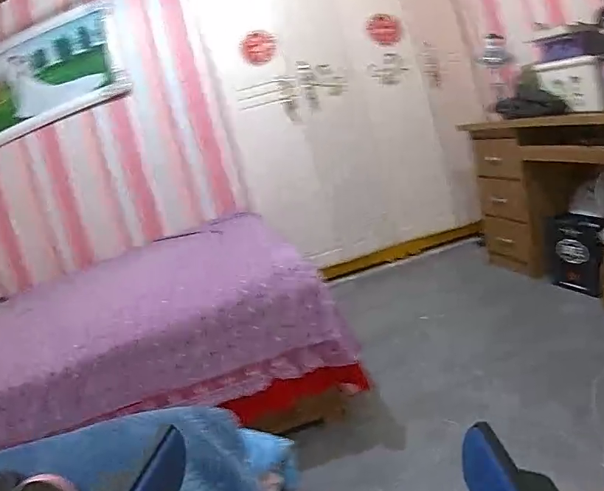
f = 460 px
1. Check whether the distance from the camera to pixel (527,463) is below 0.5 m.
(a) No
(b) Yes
a
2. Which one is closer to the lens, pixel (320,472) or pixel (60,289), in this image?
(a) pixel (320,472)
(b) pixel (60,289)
a
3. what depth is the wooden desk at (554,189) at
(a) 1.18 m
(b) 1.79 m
b
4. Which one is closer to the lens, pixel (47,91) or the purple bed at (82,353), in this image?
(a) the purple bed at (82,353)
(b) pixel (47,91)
a
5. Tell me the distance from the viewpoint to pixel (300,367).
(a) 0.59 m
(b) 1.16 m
b
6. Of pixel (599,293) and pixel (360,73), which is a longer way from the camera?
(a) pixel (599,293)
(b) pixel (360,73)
b
